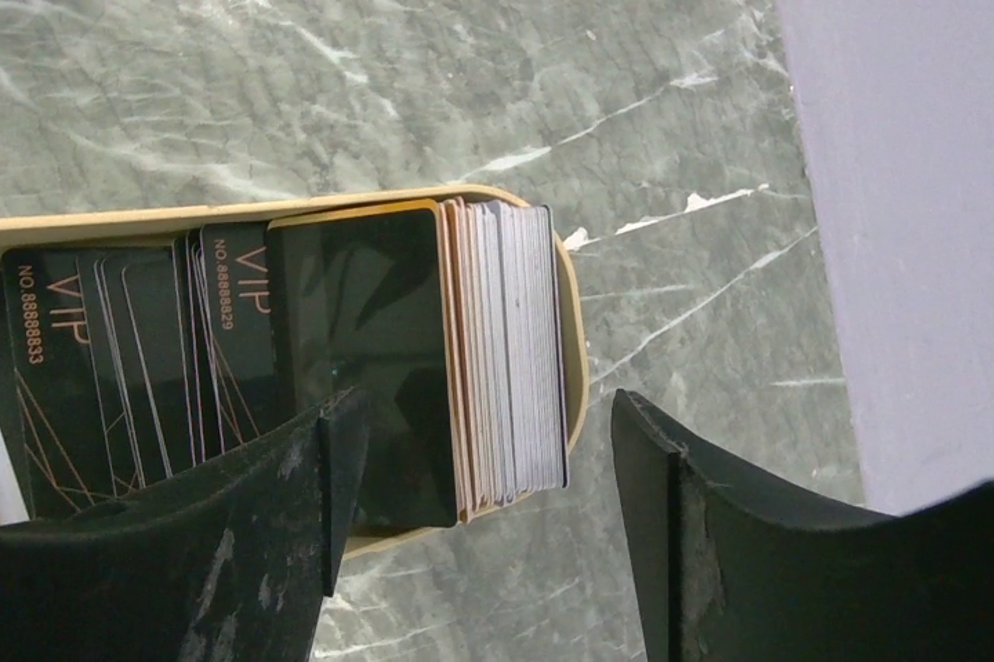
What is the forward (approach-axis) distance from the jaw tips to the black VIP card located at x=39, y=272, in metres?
0.026 m.
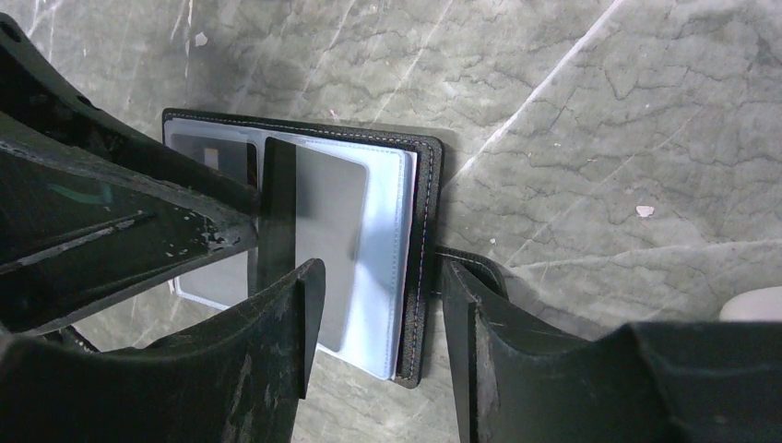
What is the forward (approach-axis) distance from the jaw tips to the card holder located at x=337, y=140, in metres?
0.042 m.
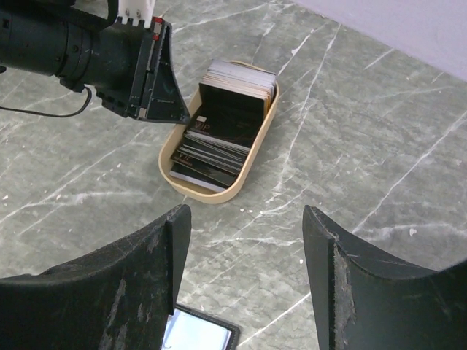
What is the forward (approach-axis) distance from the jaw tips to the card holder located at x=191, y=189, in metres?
0.144 m.
